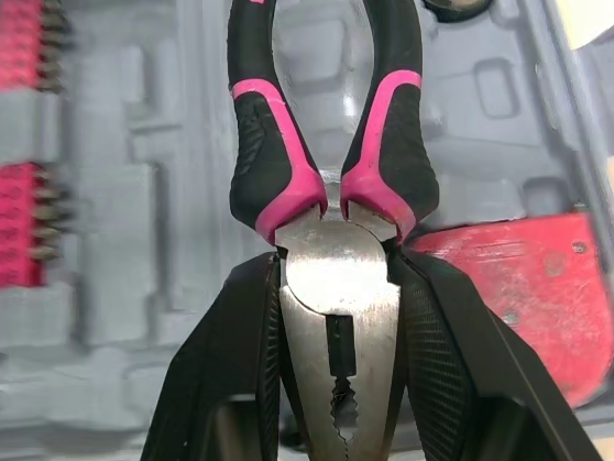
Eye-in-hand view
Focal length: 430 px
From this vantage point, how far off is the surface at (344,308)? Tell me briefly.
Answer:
Maybe 8.3 centimeters.
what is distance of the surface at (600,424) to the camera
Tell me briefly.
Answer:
Depth: 13.0 centimeters.
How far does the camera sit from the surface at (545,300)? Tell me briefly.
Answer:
About 13.2 centimeters from the camera.
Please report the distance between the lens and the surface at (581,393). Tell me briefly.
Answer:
Approximately 12.6 centimeters.
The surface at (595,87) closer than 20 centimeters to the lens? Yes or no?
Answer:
yes
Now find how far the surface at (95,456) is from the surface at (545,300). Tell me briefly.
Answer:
Around 14.8 centimeters, point to point.
